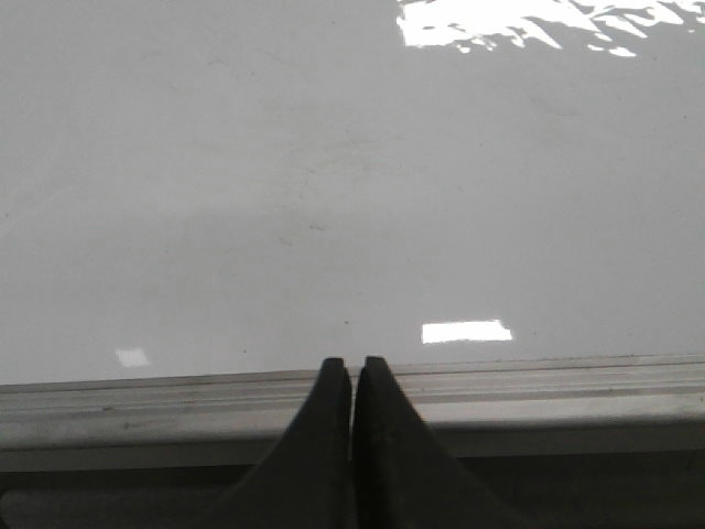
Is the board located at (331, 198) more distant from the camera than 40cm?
No.
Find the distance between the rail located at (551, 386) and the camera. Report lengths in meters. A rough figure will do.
0.17m.
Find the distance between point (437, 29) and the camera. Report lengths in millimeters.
186mm.
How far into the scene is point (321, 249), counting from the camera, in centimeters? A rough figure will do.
18cm.
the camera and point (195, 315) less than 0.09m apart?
No.
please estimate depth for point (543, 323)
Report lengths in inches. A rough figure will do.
7in.
